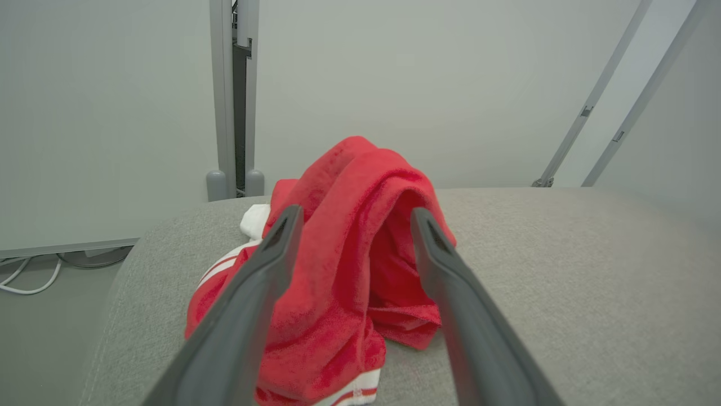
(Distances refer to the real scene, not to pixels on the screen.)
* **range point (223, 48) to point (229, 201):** 300 millimetres
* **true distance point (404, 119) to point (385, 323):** 584 millimetres
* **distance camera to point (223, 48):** 469 millimetres
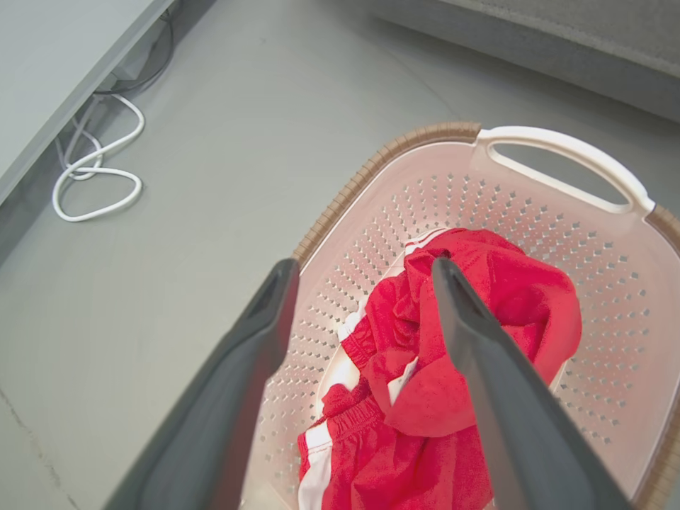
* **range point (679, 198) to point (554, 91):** 181 millimetres
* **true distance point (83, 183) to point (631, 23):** 678 millimetres
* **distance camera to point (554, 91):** 379 millimetres
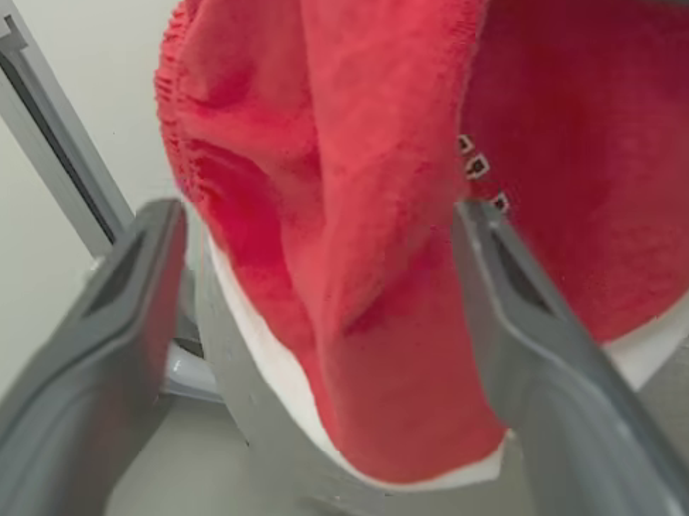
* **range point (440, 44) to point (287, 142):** 62 millimetres
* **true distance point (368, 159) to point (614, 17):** 77 millimetres
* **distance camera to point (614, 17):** 147 millimetres
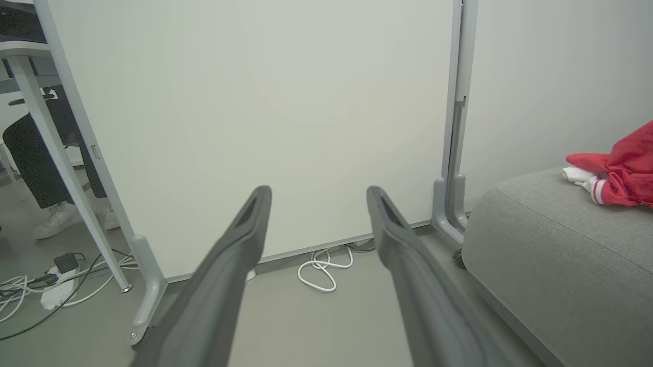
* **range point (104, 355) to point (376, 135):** 972 millimetres
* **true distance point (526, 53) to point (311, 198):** 810 millimetres
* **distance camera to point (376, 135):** 748 millimetres
